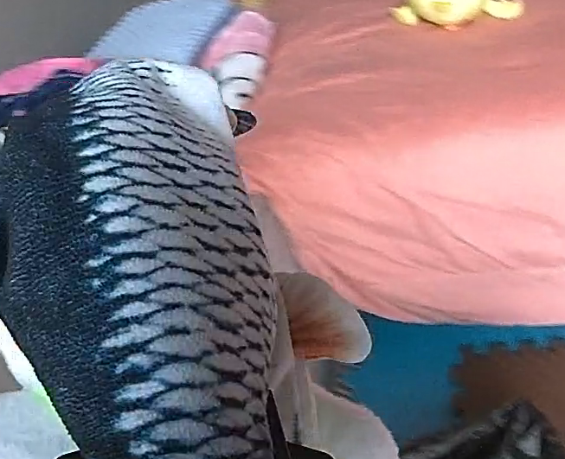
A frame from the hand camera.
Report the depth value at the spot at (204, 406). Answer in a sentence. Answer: The spot at (204, 406) has a depth from the camera of 8.1 cm.
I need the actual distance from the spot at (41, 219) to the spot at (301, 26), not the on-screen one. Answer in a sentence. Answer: In the real scene, the spot at (41, 219) and the spot at (301, 26) are separated by 119.6 cm, point to point.
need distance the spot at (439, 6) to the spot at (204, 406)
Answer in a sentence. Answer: The distance from the spot at (439, 6) to the spot at (204, 406) is 100.7 cm.
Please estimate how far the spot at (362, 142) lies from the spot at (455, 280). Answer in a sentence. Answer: The vector from the spot at (362, 142) to the spot at (455, 280) has a length of 28.0 cm.
